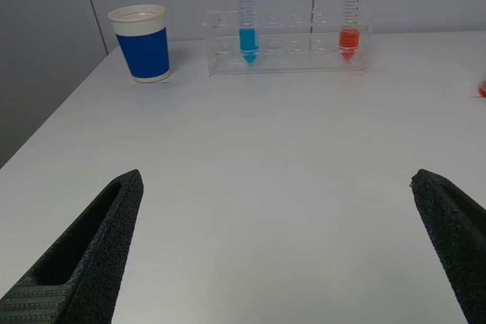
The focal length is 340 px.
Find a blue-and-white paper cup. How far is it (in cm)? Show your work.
Location: (137, 20)
Opposite edges: (120, 45), (167, 42)
Apparent span = √((167 - 120)² + (45 - 42)²) = 47 px
Physical span ≈ 6.6 cm
Depth = focal length · physical span / apparent span = 340 · 6.6 / 47 = 47.7 cm
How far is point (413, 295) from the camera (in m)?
0.230
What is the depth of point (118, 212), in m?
0.098
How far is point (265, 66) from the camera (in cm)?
52.9
